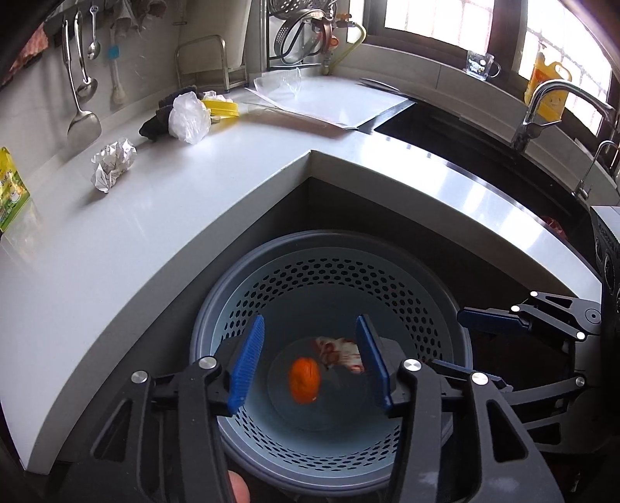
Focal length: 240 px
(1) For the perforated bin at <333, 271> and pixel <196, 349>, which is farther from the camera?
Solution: the perforated bin at <333, 271>
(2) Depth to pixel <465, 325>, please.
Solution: 15.3 cm
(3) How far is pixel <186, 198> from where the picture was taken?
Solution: 18.9 cm
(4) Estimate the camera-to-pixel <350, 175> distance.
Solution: 24.3 cm
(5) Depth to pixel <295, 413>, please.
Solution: 34.2 cm
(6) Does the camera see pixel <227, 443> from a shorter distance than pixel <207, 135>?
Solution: yes
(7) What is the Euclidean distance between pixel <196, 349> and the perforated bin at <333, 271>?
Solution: 19.3 cm
